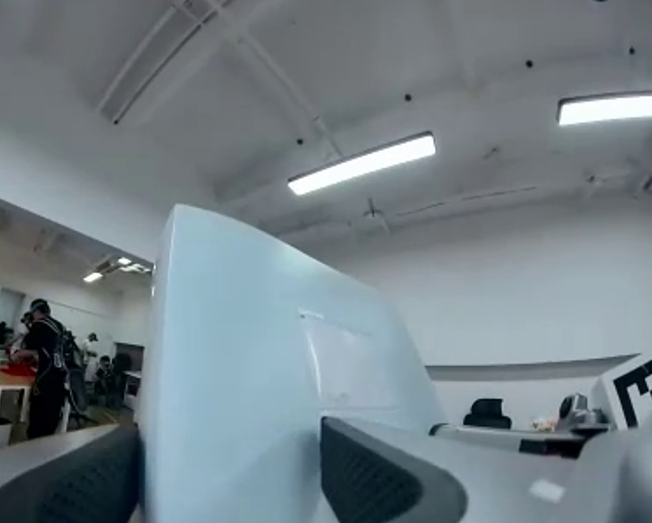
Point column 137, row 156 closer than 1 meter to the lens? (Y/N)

N

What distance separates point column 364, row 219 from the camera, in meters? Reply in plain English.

Estimated at 3.13 meters.

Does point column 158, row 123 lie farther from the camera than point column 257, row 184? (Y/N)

N

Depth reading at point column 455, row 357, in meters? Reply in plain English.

Its depth is about 2.90 meters.

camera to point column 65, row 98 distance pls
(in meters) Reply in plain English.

Somewhere near 1.56 meters.

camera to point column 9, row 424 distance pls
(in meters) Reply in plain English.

Depth: 1.03 meters.

